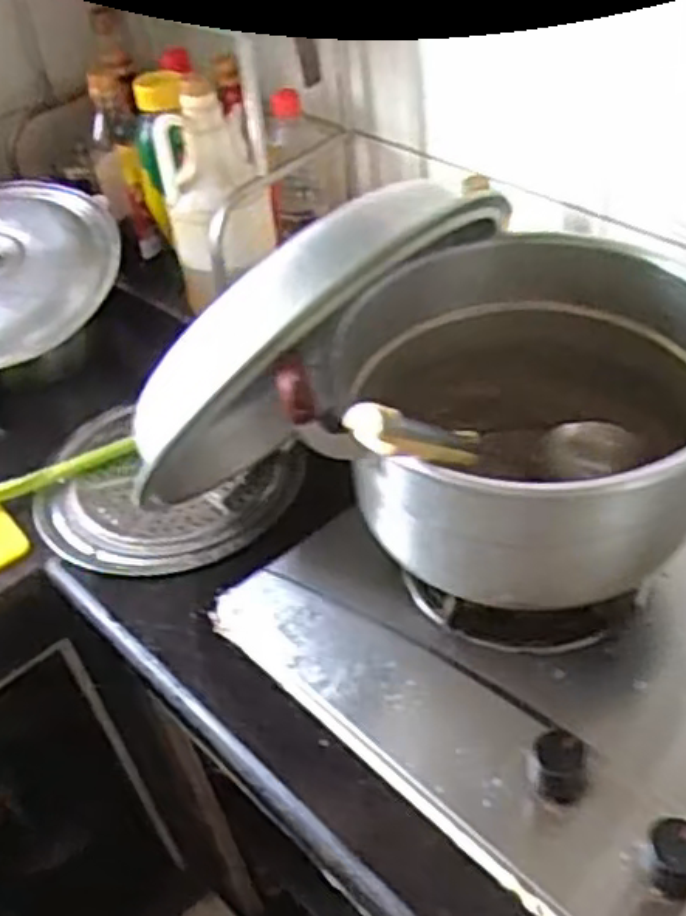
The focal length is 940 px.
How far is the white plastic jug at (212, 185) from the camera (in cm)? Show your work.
Endpoints: (193, 79), (233, 281)
Real span ~ 21.1 cm
Apparent span = sqrt((233 - 193)**2 + (281 - 79)**2) = 206 px
Distance = focal length * real span / apparent span = 940 * 21.1 / 206 = 96.3 cm
